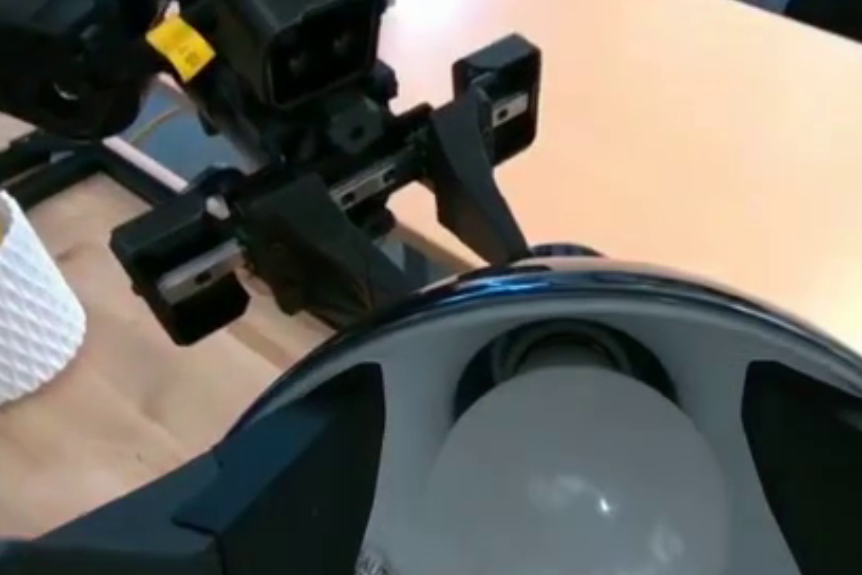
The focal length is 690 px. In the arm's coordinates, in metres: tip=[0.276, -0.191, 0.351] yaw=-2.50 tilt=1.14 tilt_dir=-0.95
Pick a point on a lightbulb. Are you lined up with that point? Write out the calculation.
Lightbulb: at (577, 493)
Going straight down, the gripper lands at: (570, 388)
Gap right in the picture ≈ 0.005 m
Gap up in the picture ≈ -0.002 m
Picture right, in the arm's axes = (cos(yaw), sin(yaw)) = (cos(-2.50), sin(-2.50)) = (-0.801, -0.598)
Picture up, in the arm's axes = (-sin(yaw), cos(yaw)) = (0.598, -0.801)
Move = gap right * picture right + gap up * picture up = 0.005 * (-0.801, -0.598) + (-0.002) * (0.598, -0.801) = (-0.005, -0.001) m
Target = tip + move = (0.276, -0.191) + (-0.005, -0.001) = (0.271, -0.192) m
Length of the move = sqrt((-0.005)^2 + (-0.001)^2) = 0.005 m
Lined up (within 0.02 m)? 0.005 < 0.02, so yes
